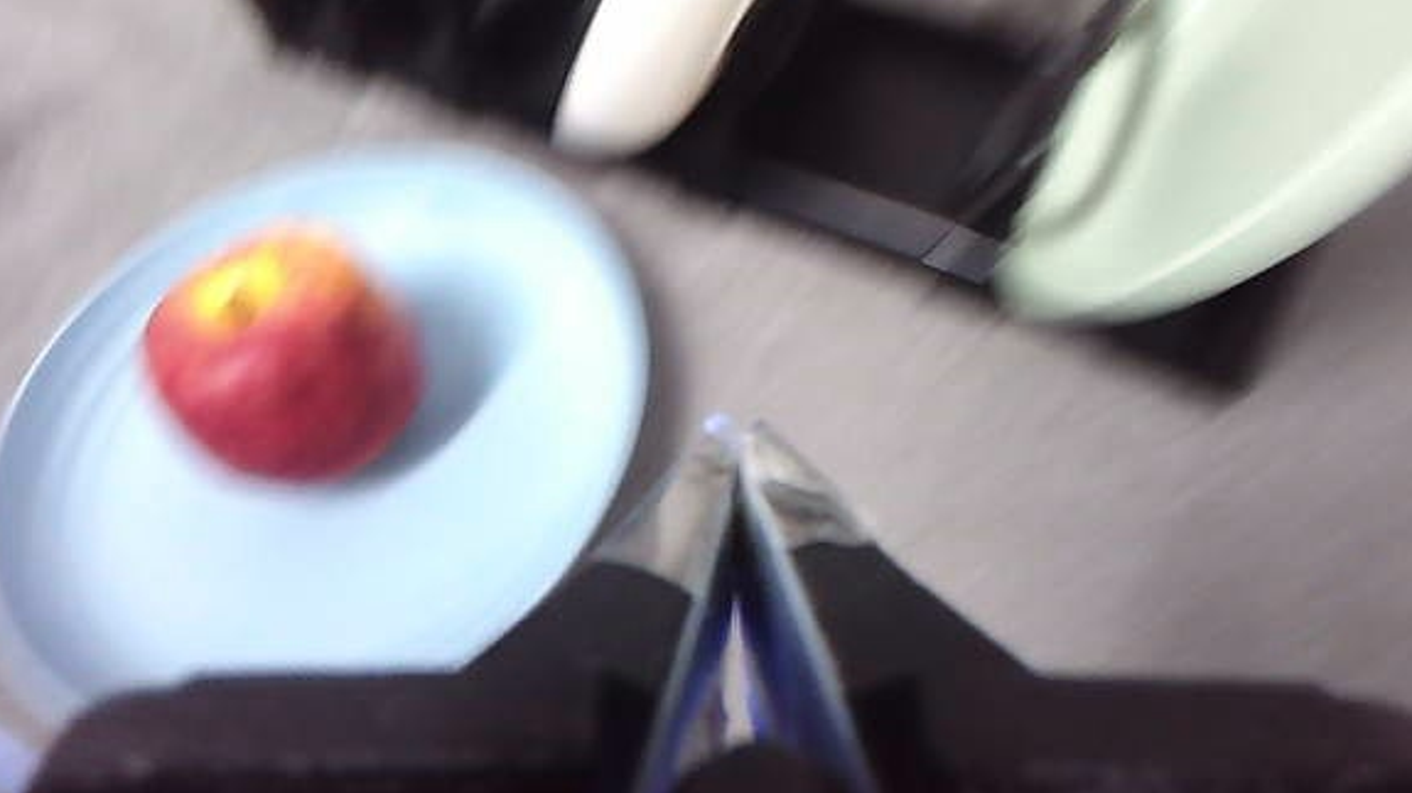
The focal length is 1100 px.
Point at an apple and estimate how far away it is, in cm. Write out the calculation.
Position in the image: (278, 352)
Opposite edges: (204, 263), (369, 461)
Size in the image = √((369 - 204)² + (461 - 263)²) = 258 px
True size ≈ 7.4 cm
Depth = focal length · true size / size in the image = 1100 · 7.4 / 258 = 31.6 cm
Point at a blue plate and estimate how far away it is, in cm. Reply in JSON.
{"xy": [462, 497], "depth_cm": 33.9}
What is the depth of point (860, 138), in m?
0.416
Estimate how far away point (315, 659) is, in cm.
31.2
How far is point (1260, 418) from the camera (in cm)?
33.7
